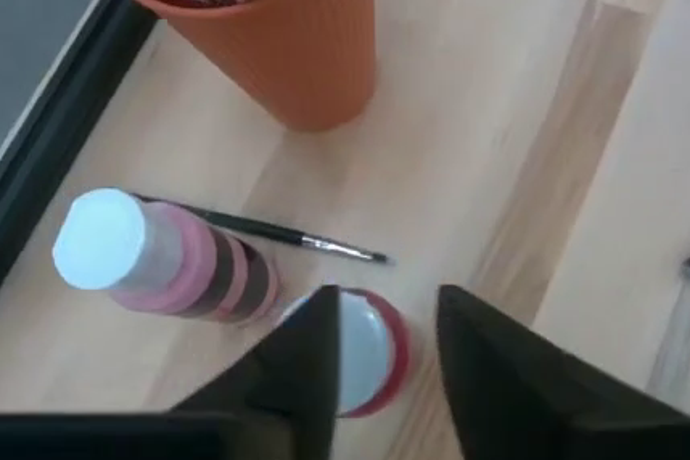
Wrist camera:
If a marble started at the pink bottle at pixel 163,253 and rolled straight toward the left edge of the photo, would it cross the photo's centre line? no
Turn the image upside down: which of the red paint bottle at pixel 369,354 or the pink bottle at pixel 163,253 would now appear lower? the pink bottle
Which direction, left or right, in the camera's frame, would you tell someone to slide the gripper so it sits level with the pink bottle at pixel 163,253 side to side? left
Scanning this photo from top to bottom, which of the pink bottle at pixel 163,253 or the red paint bottle at pixel 369,354 do you reach last? the red paint bottle
